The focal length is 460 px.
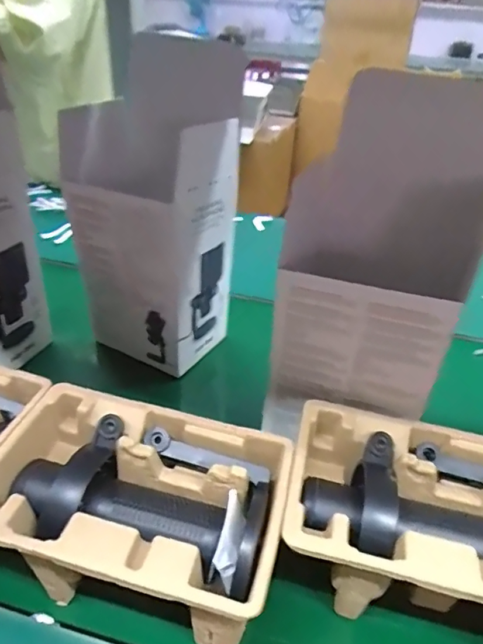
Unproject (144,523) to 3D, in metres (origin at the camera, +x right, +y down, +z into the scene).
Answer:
(-0.076, 0.157, 0.360)

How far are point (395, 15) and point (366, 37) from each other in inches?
4.70

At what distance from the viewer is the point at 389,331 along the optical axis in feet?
1.278

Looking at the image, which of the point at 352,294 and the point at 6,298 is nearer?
the point at 352,294

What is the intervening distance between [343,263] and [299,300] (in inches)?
3.19

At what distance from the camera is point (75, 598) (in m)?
0.387

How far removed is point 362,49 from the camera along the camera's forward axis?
66.74 inches

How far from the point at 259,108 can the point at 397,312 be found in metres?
1.114

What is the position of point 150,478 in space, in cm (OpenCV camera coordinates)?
(-7.6, 13.1, 38.7)

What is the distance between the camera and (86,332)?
89.2 centimetres

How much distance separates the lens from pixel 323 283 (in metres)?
0.379

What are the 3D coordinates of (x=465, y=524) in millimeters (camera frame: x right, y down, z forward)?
(185, 168, 383)

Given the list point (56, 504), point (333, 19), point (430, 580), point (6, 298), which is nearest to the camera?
point (430, 580)

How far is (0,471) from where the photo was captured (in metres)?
0.364

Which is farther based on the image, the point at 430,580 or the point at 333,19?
the point at 333,19

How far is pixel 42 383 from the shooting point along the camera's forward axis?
431 millimetres

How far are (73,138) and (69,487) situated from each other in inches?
13.83

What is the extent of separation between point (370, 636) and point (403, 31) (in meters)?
1.946

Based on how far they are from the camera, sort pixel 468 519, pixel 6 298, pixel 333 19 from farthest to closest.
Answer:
pixel 333 19, pixel 6 298, pixel 468 519

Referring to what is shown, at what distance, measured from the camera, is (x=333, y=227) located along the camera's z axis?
0.425m

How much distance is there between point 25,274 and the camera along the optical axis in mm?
551

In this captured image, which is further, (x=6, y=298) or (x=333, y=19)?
(x=333, y=19)

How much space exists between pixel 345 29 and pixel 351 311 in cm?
165.0
